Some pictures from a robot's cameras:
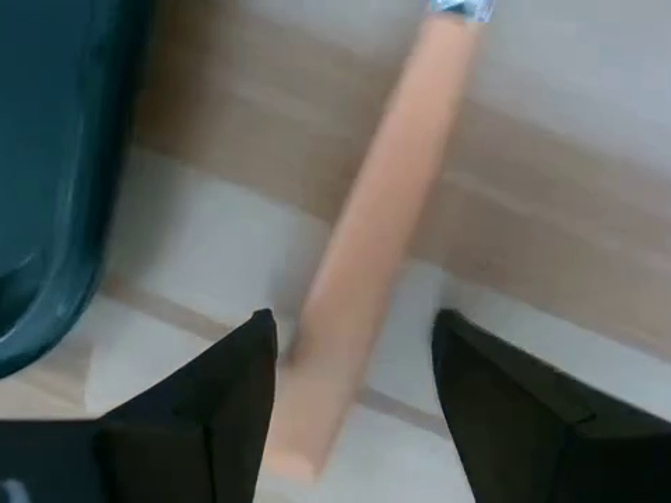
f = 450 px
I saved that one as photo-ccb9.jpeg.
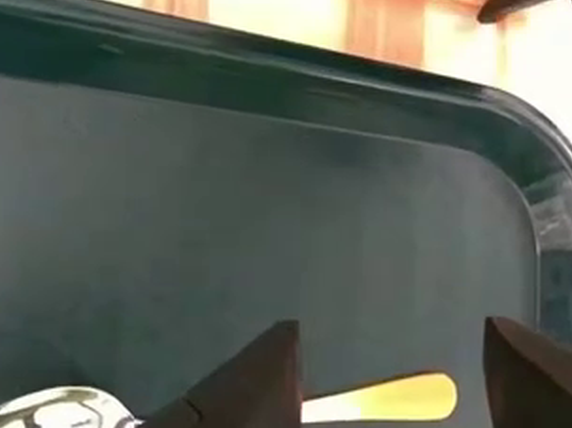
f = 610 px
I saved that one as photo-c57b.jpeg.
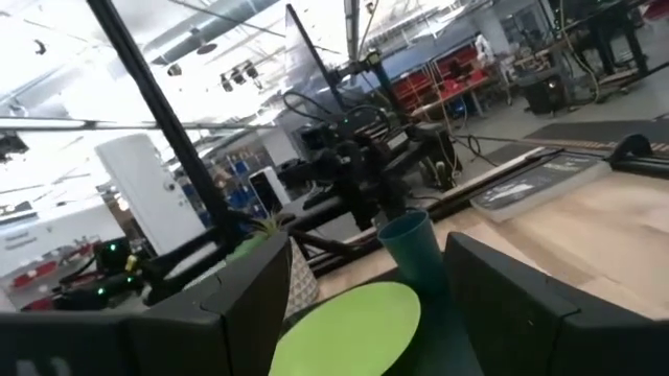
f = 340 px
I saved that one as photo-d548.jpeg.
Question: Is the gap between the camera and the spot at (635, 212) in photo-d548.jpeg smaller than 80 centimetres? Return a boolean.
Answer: true

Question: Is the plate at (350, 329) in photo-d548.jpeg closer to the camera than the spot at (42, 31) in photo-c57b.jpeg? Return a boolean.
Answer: false

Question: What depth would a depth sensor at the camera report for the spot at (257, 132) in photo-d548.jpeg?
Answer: 484.6 centimetres

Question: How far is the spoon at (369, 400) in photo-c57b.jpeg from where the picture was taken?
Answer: 22.4 centimetres

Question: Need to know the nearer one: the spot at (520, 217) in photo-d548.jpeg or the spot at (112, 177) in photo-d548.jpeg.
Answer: the spot at (520, 217) in photo-d548.jpeg

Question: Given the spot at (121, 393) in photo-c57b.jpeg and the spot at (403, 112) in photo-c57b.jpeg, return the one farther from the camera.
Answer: the spot at (403, 112) in photo-c57b.jpeg

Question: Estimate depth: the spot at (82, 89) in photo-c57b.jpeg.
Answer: 19.9 centimetres

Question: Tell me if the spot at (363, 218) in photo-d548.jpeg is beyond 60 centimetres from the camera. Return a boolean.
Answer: true

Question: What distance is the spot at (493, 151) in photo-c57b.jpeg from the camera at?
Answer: 25.2 centimetres

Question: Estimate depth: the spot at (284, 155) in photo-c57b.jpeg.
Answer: 22.2 centimetres

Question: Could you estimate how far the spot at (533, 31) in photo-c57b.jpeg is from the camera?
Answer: 27.0 centimetres

